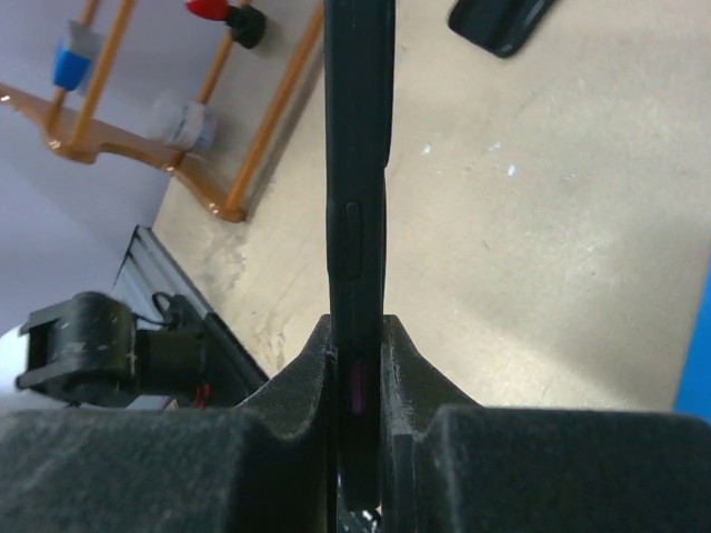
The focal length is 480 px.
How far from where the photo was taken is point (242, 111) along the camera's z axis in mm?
529

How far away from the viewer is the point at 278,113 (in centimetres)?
45.5

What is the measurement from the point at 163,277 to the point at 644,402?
0.534m

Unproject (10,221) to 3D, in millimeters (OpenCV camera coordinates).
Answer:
(-419, -55, 591)

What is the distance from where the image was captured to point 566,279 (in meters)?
0.254

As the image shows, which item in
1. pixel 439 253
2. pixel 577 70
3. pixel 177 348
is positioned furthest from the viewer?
pixel 177 348

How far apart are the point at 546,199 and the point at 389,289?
122 millimetres

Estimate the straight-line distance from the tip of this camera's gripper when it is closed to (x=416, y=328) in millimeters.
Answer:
175

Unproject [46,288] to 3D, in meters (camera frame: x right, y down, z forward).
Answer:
(-0.415, 0.029, 0.651)

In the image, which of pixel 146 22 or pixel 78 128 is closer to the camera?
pixel 78 128

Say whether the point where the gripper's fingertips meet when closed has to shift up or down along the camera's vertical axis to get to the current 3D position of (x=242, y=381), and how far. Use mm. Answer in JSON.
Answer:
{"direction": "down", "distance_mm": 86}

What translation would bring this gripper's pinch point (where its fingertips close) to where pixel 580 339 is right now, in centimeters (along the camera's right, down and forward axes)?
(11.3, 1.9, 9.3)

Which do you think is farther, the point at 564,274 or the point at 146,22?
the point at 146,22

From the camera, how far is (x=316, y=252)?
406 millimetres

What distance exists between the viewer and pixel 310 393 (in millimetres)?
85

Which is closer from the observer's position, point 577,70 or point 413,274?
point 577,70

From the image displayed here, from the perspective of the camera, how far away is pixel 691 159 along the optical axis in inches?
8.76

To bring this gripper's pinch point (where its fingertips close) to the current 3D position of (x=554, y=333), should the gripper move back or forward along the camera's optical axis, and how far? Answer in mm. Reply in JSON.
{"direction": "forward", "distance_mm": 103}

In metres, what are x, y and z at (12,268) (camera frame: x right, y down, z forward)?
(-0.434, 0.002, 0.614)

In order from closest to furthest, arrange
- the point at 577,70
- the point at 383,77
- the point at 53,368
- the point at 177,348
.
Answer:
1. the point at 383,77
2. the point at 577,70
3. the point at 53,368
4. the point at 177,348

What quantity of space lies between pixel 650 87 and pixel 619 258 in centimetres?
9.0

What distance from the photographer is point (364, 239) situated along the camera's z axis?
104mm

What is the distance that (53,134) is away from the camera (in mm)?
418

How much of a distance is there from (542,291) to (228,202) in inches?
12.75

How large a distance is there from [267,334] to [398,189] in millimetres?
179

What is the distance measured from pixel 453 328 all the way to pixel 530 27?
191mm

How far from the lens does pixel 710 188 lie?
21.5 centimetres
